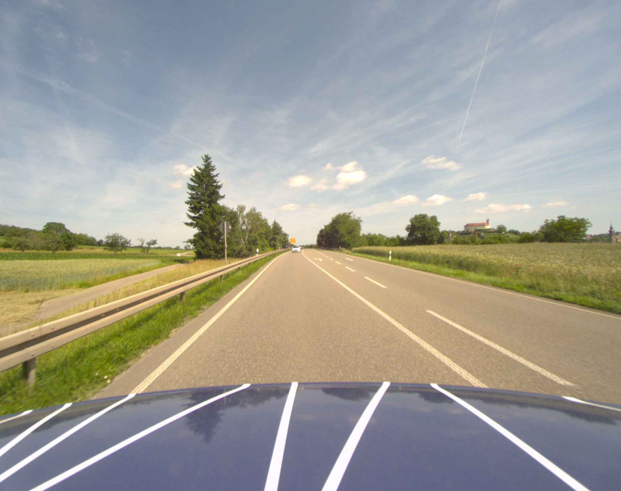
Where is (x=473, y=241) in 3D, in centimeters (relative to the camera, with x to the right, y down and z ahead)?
(4133, -112, 7208)

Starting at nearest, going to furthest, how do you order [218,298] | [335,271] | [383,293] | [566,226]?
[218,298] → [383,293] → [335,271] → [566,226]

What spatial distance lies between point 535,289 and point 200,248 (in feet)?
146

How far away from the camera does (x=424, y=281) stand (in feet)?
40.3

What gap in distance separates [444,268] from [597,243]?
3379 cm

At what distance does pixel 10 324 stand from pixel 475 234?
82.1 m

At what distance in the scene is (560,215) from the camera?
65.7 meters

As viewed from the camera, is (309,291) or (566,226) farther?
(566,226)

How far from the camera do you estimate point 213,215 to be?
1904 inches

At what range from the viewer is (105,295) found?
60.2 feet

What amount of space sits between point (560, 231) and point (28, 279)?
92380mm

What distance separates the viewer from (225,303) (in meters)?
7.88

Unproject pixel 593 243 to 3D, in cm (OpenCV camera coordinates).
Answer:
(3552, -19, 3639)

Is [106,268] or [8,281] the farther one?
[106,268]

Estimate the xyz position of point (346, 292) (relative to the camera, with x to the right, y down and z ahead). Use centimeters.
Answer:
(118, 160, 934)

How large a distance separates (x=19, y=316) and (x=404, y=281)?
63.7 ft

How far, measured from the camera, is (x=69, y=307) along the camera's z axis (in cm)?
1496

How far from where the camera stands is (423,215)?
69.9 meters

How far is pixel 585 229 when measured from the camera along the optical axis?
67.3 m

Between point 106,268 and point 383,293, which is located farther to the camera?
point 106,268

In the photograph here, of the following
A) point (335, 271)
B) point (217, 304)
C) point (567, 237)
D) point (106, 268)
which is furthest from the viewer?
point (567, 237)

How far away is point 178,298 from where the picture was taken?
6041mm

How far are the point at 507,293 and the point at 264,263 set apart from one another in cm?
1744
